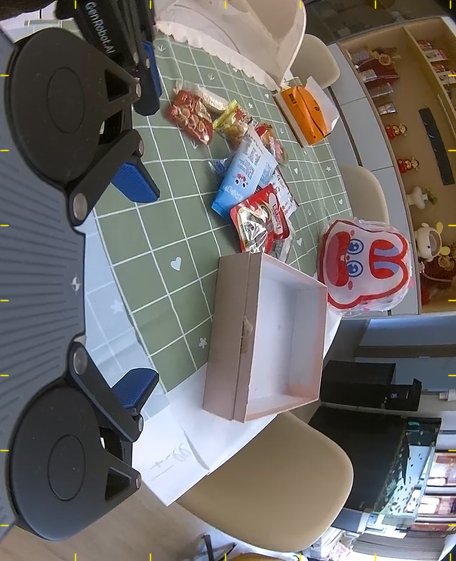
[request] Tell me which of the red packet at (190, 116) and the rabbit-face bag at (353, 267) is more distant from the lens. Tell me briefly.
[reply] The rabbit-face bag is deeper.
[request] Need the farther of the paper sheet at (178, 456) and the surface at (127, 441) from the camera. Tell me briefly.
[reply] The paper sheet at (178, 456) sits farther back.
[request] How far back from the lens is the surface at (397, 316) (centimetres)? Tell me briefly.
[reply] Maybe 128.8 cm.
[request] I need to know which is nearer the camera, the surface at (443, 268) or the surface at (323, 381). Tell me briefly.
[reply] The surface at (443, 268), it seems.
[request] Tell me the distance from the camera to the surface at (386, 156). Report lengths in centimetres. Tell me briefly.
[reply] Roughly 106.3 cm.
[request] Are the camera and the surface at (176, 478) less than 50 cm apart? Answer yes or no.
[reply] yes
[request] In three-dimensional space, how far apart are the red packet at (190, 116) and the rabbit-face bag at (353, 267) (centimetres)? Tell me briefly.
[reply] Straight line: 41.5 cm.
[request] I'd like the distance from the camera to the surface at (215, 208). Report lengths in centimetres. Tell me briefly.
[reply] Roughly 33.2 cm.
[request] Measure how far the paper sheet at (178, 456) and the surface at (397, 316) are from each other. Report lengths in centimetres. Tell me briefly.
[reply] It comes to 150.5 cm.
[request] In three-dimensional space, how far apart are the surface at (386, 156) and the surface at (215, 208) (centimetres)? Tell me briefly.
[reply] About 129.4 cm.
